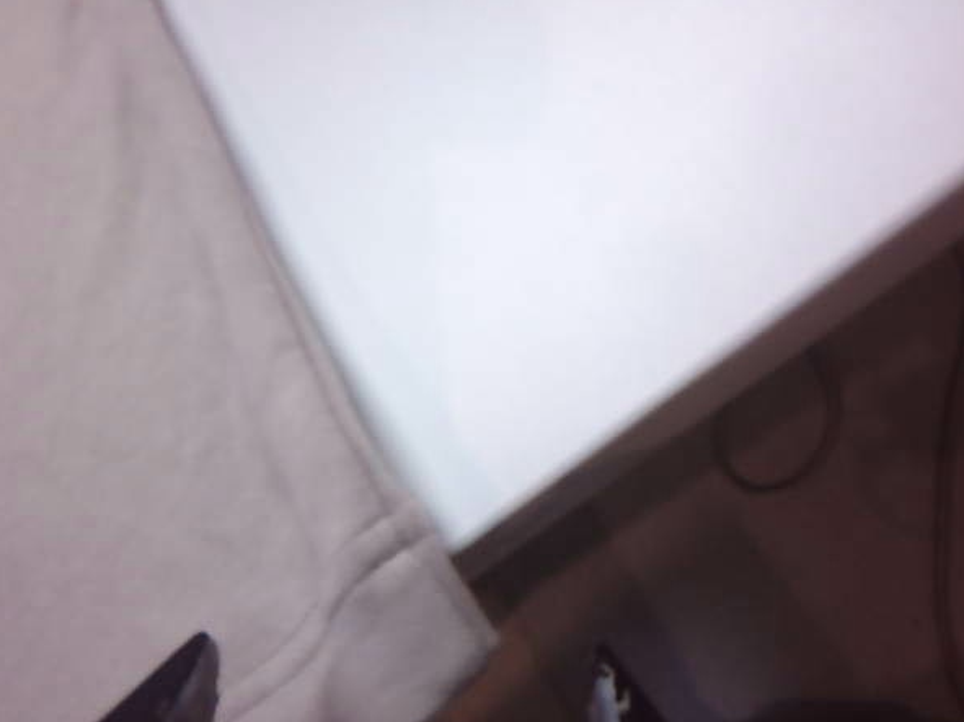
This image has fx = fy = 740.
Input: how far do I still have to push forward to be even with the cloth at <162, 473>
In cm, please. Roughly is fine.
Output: 6 centimetres
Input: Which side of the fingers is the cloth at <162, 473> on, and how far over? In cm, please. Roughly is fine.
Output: Left: 6 centimetres
